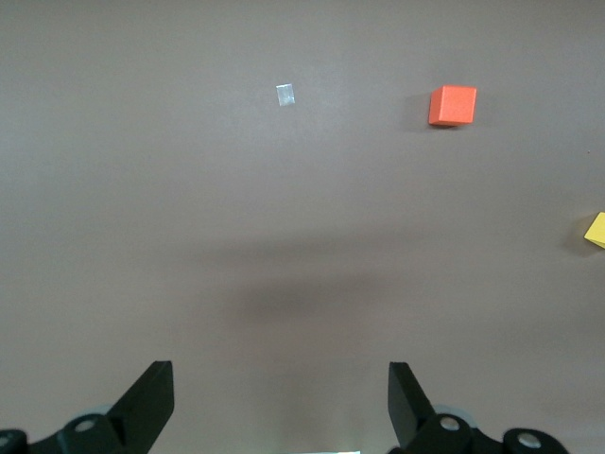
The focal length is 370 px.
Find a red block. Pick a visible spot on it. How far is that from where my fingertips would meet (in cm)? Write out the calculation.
Where the fingertips would meet: pixel (282, 369), depth ≈ 16.4 cm
Red block: pixel (452, 101), depth ≈ 51.6 cm
Ahead = object depth - fingertip depth = 51.6 - 16.4 = 35.2 cm
Right of the fingertips ≈ 21.8 cm
Down from the fingertips ≈ -24.5 cm
Total distance = sqrt(ahead^2 + right^2 + down^2) = sqrt(35.2^2 + 21.8^2 + (-24.5)^2) = 48.1 cm
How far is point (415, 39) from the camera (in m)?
0.54
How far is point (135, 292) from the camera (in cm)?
61.9
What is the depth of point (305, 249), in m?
0.61
